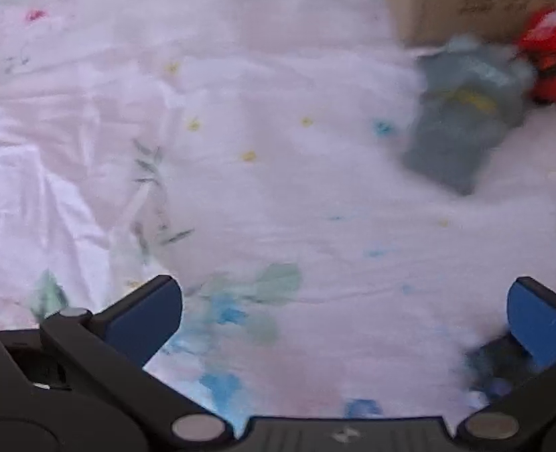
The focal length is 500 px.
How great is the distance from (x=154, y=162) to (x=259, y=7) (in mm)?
117

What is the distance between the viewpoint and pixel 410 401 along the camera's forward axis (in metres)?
0.178

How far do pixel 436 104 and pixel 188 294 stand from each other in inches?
4.98

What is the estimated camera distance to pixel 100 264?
21.2 cm

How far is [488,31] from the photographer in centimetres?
24.3

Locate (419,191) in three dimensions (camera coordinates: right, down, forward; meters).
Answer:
(0.063, -0.015, 0.217)

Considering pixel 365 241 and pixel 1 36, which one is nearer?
pixel 365 241

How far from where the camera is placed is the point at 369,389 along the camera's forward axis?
0.183 m

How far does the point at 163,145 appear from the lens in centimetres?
23.7

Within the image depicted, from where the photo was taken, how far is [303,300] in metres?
0.200

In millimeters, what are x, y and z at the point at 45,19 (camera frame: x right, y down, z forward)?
(-165, -135, 296)

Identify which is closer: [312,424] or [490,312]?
[312,424]

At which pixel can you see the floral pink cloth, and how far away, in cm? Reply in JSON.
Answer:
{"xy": [191, 88], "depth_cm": 25.1}

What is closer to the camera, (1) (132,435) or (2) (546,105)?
(1) (132,435)

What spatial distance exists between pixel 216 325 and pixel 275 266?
0.115 feet

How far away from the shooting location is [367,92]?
0.243 meters

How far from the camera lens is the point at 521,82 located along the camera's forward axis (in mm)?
199

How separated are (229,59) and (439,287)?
0.521ft
